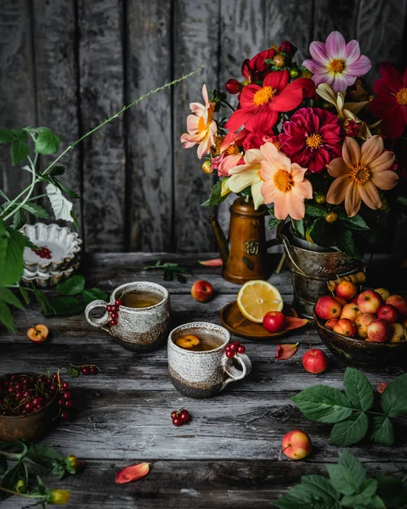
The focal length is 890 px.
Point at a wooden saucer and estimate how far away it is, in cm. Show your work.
Pixel: (249, 326)
Opposite edges: (220, 319), (296, 317)
Size in pixels = sqrt((296 - 220)^2 + (319 - 317)^2) = 76 px
Physical size ≈ 12.1 cm
Distance = focal length * physical size / size in pixels = 890 * 12.1 / 76 = 141.7 cm
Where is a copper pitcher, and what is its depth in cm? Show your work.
Pixel: (243, 243)
Opposite edges: (243, 198), (243, 282)
Size in pixels = 282 - 198 = 84 px
Physical size ≈ 14.5 cm
Distance = focal length * physical size / size in pixels = 890 * 14.5 / 84 = 153.6 cm
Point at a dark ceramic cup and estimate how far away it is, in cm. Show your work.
Pixel: (203, 362)
Opposite edges: (168, 344), (240, 379)
Size in pixels = sqrt((240 - 168)^2 + (379 - 344)^2) = 80 px
Physical size ≈ 10.9 cm
Distance = focal length * physical size / size in pixels = 890 * 10.9 / 80 = 121.3 cm
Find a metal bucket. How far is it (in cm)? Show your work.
Pixel: (313, 270)
Opposite edges: (288, 224), (323, 294)
Size in pixels = sqrt((323 - 288)^2 + (294 - 224)^2) = 78 px
Physical size ≈ 12.2 cm
Distance = focal length * physical size / size in pixels = 890 * 12.2 / 78 = 139.2 cm
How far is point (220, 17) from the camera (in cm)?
165.7
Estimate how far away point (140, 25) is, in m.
1.666
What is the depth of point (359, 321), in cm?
125.8
